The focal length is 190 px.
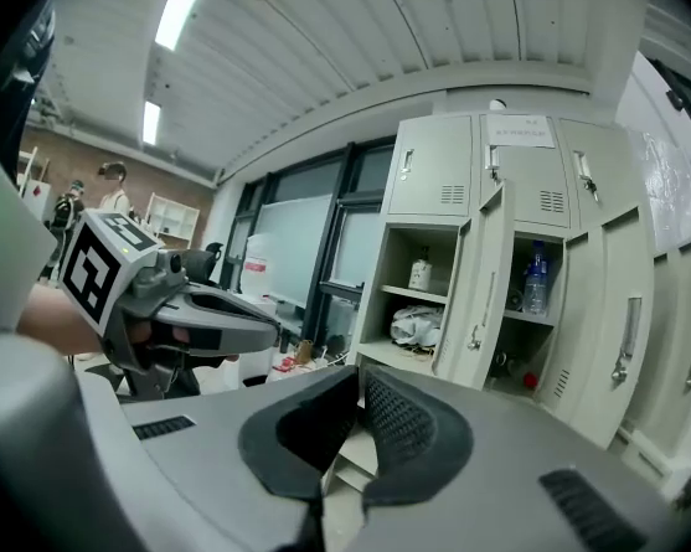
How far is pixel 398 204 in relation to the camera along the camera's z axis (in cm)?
60.2

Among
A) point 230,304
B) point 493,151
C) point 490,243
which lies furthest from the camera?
point 493,151

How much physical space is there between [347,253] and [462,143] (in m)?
1.31

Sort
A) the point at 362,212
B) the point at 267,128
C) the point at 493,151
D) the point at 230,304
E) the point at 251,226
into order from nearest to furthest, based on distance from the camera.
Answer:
the point at 230,304, the point at 493,151, the point at 362,212, the point at 267,128, the point at 251,226

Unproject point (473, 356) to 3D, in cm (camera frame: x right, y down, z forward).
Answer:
(20.8, 13.4, 25.5)

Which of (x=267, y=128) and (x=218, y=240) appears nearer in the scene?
(x=267, y=128)

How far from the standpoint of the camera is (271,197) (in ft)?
9.46

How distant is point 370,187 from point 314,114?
1135mm

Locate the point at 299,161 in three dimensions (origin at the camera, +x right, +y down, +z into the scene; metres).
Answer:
(-0.673, -1.619, 2.405)

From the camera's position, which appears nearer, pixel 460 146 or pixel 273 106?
pixel 460 146

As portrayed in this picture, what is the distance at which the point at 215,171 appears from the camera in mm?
3550

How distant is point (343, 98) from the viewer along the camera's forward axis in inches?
58.32

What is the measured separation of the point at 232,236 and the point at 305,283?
249.4 centimetres

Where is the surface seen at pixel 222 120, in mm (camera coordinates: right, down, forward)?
(-1801, -2194, 1977)

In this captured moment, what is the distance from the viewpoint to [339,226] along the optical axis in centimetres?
178.6

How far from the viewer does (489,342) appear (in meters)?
0.22

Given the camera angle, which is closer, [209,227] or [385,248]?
[385,248]

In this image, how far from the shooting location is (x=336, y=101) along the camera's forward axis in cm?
152.7

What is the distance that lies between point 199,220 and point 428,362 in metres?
4.97

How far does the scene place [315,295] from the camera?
1.78 m

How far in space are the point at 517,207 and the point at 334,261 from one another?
5.020 feet

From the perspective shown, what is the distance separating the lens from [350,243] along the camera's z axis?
1714 mm

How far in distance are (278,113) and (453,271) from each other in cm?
265.9
